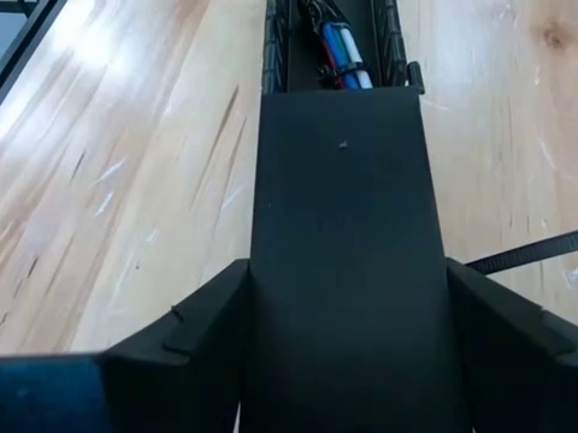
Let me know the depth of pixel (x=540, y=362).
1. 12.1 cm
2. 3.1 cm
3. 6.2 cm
3. 6.2 cm
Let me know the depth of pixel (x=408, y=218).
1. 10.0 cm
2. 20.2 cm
1. 10.0 cm
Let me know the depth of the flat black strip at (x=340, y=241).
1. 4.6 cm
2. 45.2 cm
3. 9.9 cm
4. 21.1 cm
3. 9.9 cm
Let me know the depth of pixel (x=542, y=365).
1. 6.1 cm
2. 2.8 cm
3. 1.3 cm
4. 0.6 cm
1. 6.1 cm
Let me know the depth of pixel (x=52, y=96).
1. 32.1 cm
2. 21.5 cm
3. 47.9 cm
2. 21.5 cm
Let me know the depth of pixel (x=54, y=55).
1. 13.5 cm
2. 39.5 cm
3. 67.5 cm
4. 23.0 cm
4. 23.0 cm
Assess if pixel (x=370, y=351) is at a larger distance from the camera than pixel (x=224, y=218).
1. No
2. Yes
1. No
